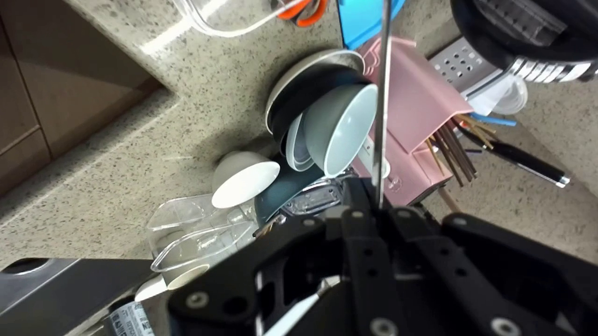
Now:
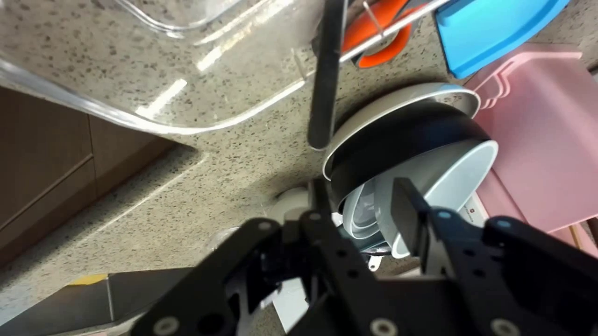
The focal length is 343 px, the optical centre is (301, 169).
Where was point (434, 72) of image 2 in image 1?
[335, 44]
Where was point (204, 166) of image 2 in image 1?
[176, 111]
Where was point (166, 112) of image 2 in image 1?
[166, 48]
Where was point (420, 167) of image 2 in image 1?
[337, 99]
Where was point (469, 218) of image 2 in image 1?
[367, 153]
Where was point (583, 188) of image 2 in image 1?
[428, 113]
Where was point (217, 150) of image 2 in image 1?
[190, 94]
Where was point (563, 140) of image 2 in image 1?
[414, 86]
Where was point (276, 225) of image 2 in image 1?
on the gripper
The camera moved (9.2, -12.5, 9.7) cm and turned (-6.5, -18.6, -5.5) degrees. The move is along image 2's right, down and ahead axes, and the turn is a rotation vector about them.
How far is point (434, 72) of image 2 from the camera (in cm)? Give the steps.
In image 1: (335, 44)
Lens distortion: small
Corrected for the turn = (335, 44) rotated by (6.5, 18.6, 5.5) degrees = (477, -8)
Parallax in y = -8 - 72 = -80 px
Pixels from centre = -8 - 169 = -177 px
Depth = (focal length × move down - pixels from centre × move ahead) / parallax = (343 × (-12.5) - (-177) × 9.7) / (-80) = (-4287.5 - (-1716.9)) / (-80) = -2570.6 / (-80) = 32.1 cm
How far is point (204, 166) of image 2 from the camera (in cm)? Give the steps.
In image 1: (176, 111)
Lens distortion: small
Corrected for the turn = (176, 111) rotated by (6.5, 18.6, 5.5) degrees = (298, 68)
Parallax in y = 68 - 166 = -98 px
Pixels from centre = 68 - 169 = -101 px
Depth = (focal length × move down - pixels from centre × move ahead) / parallax = (343 × (-12.5) - (-101) × 9.7) / (-98) = (-4287.5 - (-979.7)) / (-98) = -3307.8 / (-98) = 33.8 cm
